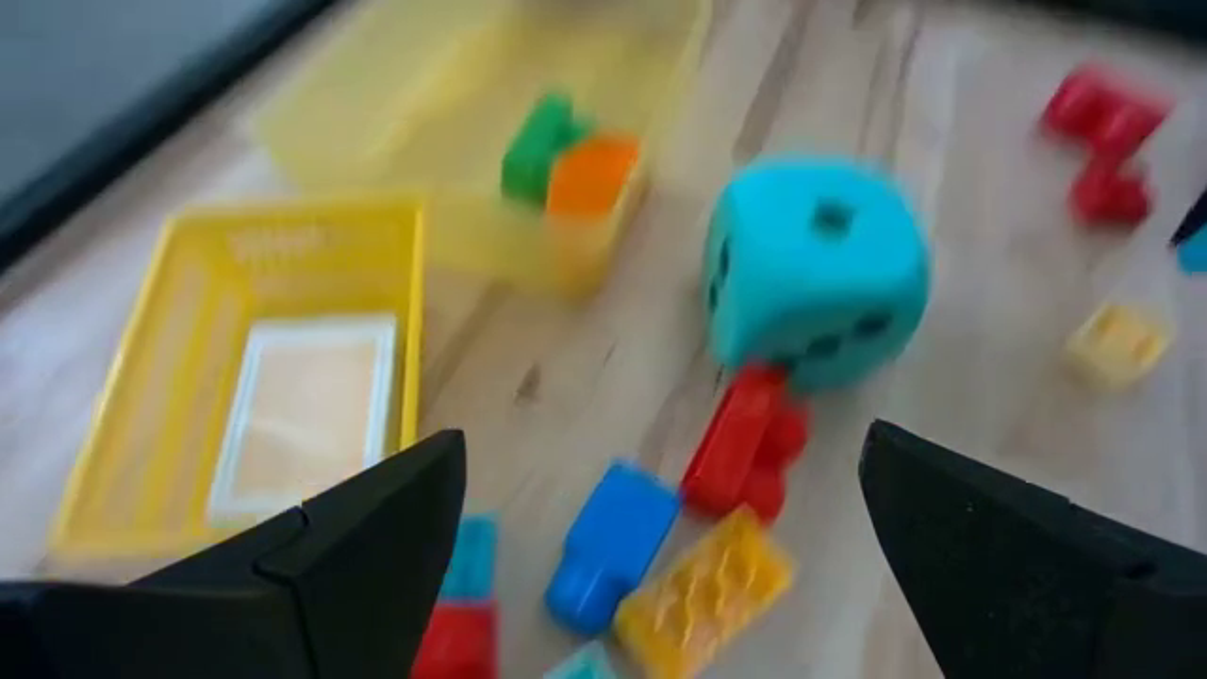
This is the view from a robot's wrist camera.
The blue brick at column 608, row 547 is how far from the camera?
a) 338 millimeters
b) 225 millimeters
b)
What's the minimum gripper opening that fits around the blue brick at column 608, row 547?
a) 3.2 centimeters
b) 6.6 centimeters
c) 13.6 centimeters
a)
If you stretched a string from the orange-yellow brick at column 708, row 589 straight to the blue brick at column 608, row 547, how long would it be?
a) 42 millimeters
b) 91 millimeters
a)
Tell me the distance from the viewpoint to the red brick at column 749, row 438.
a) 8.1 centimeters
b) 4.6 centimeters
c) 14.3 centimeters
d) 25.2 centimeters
d)
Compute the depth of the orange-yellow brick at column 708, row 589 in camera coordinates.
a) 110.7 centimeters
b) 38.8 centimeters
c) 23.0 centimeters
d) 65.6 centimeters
c)
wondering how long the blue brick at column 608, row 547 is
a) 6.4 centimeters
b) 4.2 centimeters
a)
